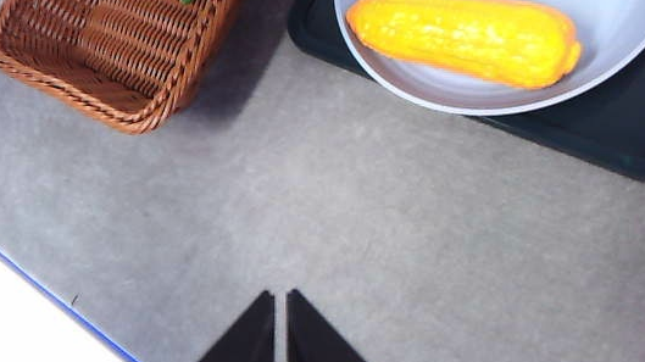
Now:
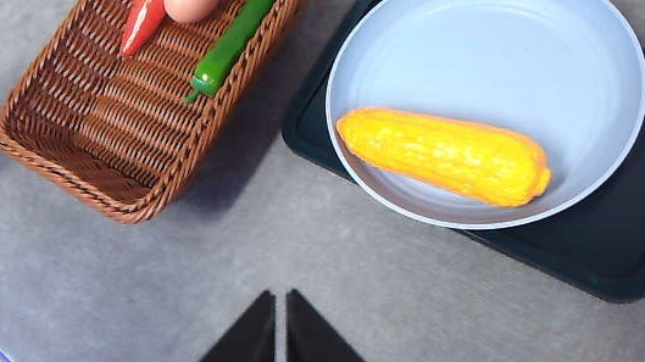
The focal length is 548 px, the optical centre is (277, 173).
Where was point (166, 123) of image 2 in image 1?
[165, 29]
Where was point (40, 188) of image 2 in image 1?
[45, 107]
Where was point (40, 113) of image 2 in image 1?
[35, 28]
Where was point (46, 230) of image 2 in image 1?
[55, 150]
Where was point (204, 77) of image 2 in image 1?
out of view
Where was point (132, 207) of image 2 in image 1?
[136, 117]
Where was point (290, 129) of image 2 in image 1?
[298, 26]
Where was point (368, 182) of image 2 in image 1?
[383, 74]
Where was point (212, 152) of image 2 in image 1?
[216, 57]
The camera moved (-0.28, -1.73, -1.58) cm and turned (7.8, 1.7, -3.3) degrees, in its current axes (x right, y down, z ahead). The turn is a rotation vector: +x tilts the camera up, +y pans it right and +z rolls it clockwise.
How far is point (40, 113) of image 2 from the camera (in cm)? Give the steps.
Same point in image 1: (35, 28)
Lens distortion: small
With the camera's turn undone = (35, 28) rotated by (-7.8, -1.7, 3.3) degrees = (29, 90)
Shift in y = 90 - 113 = -23 px
Pixels from centre = 90 - 173 = -83 px
Depth = (focal length · move down - pixels from centre · move ahead) / shift = (548 · (-1.73) - (-83) · (-1.58)) / (-23) = (-948.04 - 131.14) / (-23) = -1079.18 / (-23) = 46.9 cm
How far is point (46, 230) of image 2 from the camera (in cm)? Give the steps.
Same point in image 1: (55, 150)
Lens distortion: small
With the camera's turn undone = (55, 150) rotated by (-7.8, -1.7, 3.3) degrees = (35, 211)
Shift in y = 211 - 230 = -19 px
Pixels from centre = 211 - 173 = 38 px
Depth = (focal length · move down - pixels from centre · move ahead) / shift = (548 · (-1.73) - 38 · (-1.58)) / (-19) = (-948.04 - (-60.04)) / (-19) = -888 / (-19) = 46.7 cm
